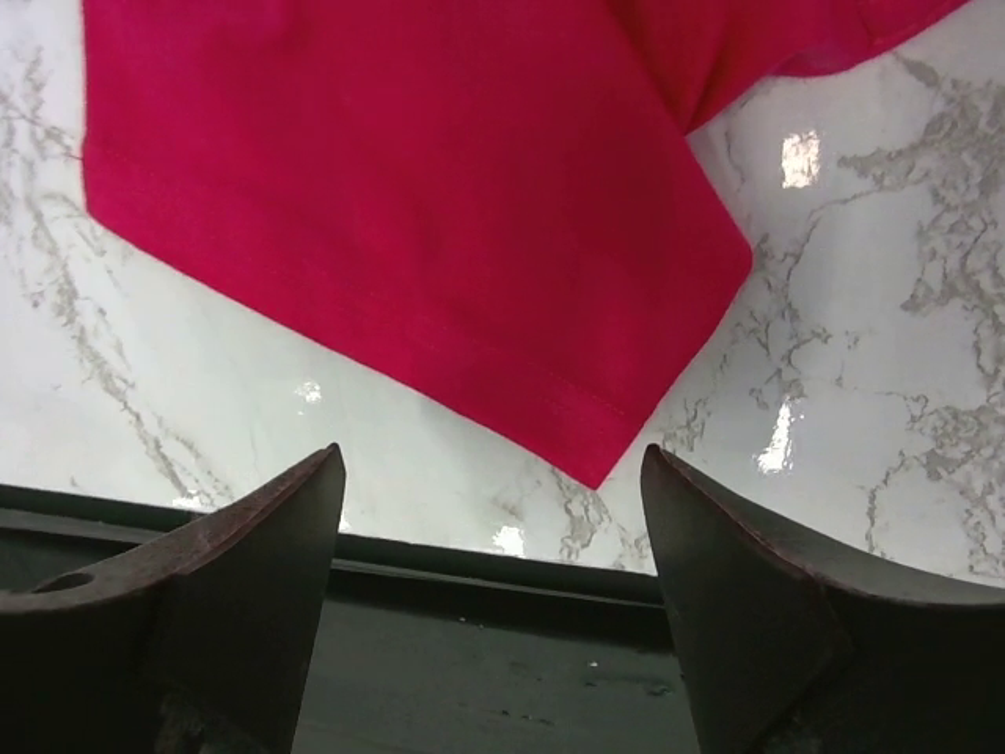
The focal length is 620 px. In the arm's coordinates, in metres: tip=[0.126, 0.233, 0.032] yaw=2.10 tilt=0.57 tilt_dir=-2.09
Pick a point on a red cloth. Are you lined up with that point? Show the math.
Red cloth: pixel (456, 189)
Where the gripper would land: (516, 426)
Error right in the image ≈ -0.015 m
Error up in the image ≈ 0.062 m
Image right, in the arm's axes = (cos(yaw), sin(yaw)) = (cos(2.10), sin(2.10)) = (-0.505, 0.863)
Image up, in the arm's axes = (-sin(yaw), cos(yaw)) = (-0.863, -0.505)
Move = error right × image right + error up × image up = -0.015 × (-0.505, 0.863) + 0.062 × (-0.863, -0.505) = (-0.046, -0.044) m
Target = tip + move = (0.126, 0.233) + (-0.046, -0.044) = (0.080, 0.189) m
Length of the move = √((-0.046)² + (-0.044)²) = 0.064 m
Lined up (within 0.02 m)? 0.064 ≥ 0.02, so no
